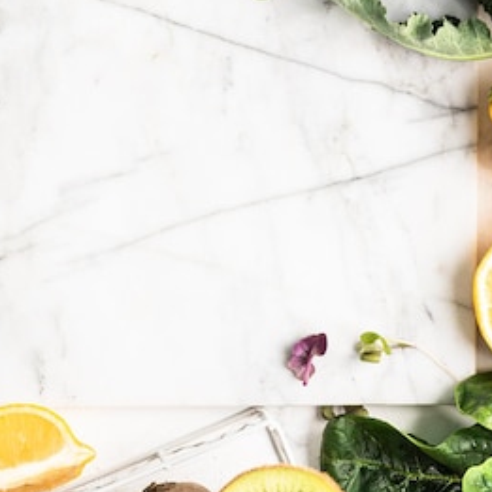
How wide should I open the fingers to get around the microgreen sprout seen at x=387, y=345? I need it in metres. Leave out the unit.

0.011

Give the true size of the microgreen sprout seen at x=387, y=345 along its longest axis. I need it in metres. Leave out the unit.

0.041

